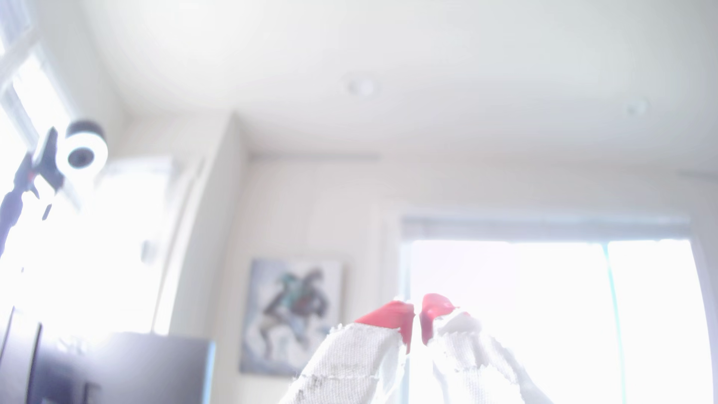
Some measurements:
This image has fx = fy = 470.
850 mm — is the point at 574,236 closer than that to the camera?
no

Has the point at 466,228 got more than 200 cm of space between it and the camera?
no

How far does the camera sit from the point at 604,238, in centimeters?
It's 148.2 cm away.

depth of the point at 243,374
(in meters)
That's 1.188 m.

